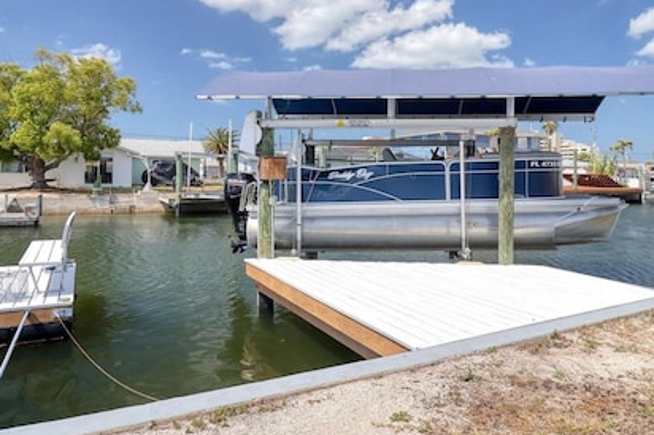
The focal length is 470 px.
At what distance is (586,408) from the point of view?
3.10 meters

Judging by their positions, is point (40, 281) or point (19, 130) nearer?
point (40, 281)

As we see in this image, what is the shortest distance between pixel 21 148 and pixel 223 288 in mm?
25454

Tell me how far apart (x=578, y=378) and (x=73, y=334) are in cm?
686

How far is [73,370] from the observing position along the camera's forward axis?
6.21 metres

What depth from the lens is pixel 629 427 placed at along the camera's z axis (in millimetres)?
2864

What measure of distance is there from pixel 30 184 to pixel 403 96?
33.8 metres

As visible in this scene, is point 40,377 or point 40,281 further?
point 40,281

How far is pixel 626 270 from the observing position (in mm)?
11536

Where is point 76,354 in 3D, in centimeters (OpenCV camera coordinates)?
(-339, 184, 665)

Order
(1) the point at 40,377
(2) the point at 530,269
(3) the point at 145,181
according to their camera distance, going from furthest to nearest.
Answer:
(3) the point at 145,181, (2) the point at 530,269, (1) the point at 40,377

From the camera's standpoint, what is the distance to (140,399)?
5513mm

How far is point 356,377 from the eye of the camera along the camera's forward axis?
3.57m

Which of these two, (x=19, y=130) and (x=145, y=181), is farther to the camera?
(x=145, y=181)

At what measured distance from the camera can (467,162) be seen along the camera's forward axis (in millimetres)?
8403

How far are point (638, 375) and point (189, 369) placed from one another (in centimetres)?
498

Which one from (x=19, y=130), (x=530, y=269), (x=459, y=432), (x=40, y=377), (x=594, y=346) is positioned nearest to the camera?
(x=459, y=432)

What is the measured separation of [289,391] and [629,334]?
3.37 metres

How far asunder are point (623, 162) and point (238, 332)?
75551mm

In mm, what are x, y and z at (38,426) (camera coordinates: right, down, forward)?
(-1640, 1178, 2826)

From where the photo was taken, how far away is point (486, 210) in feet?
27.3

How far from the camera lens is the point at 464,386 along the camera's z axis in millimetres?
3417

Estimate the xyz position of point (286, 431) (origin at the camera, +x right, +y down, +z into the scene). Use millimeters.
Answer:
(-231, 1219, 2841)
